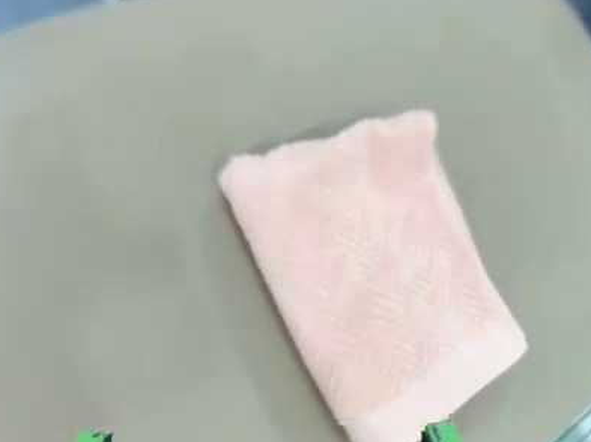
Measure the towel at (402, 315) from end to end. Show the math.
Actual span: about 24.8 cm
Endpoints: (322, 141), (449, 415)
Span in the image = sqrt((449 - 322)^2 + (415 - 141)^2) = 302 px
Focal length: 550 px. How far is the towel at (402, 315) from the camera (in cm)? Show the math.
Distance from the camera = focal length * actual span / span in the image = 550 * 24.8 / 302 = 45.2 cm
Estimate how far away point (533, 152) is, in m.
0.60
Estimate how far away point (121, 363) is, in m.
0.41
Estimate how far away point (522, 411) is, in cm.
52.2
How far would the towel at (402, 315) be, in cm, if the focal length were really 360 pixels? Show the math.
Distance from the camera = focal length * actual span / span in the image = 360 * 24.8 / 302 = 29.6 cm
